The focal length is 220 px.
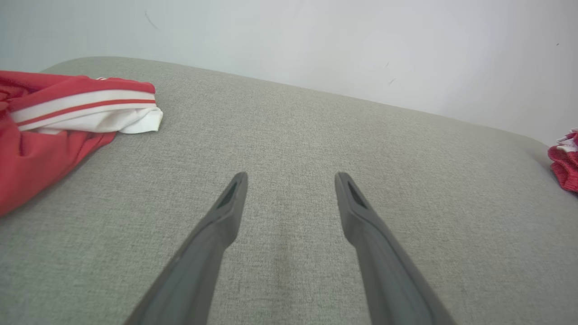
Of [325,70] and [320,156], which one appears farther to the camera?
[325,70]

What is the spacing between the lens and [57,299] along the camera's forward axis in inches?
4.34

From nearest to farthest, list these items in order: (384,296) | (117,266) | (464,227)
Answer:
(384,296) → (117,266) → (464,227)

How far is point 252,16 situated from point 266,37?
48 mm

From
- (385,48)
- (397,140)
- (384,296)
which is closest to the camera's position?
(384,296)

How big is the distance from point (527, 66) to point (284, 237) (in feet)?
2.517

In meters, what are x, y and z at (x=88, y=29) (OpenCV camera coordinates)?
(-0.419, -0.266, 0.441)

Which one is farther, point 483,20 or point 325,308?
point 483,20

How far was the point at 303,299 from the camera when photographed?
0.135 meters

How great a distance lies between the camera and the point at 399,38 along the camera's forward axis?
476 mm

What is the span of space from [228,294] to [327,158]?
14.8cm

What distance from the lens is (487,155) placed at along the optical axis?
1.068 feet

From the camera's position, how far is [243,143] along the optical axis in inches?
8.65

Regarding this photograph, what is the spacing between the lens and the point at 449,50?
19.51 inches

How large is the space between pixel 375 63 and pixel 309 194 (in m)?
0.449

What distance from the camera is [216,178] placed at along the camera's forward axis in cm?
18.2

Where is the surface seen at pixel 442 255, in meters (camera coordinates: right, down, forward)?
(0.127, 0.082, 0.175)

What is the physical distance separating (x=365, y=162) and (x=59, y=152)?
0.258 metres

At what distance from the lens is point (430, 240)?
18.2cm

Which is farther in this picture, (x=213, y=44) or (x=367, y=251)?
(x=213, y=44)

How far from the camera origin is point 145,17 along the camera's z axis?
43.4 cm

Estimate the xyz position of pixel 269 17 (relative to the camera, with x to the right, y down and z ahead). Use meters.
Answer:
(-0.037, -0.281, 0.443)

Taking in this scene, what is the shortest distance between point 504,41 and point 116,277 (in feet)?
2.562
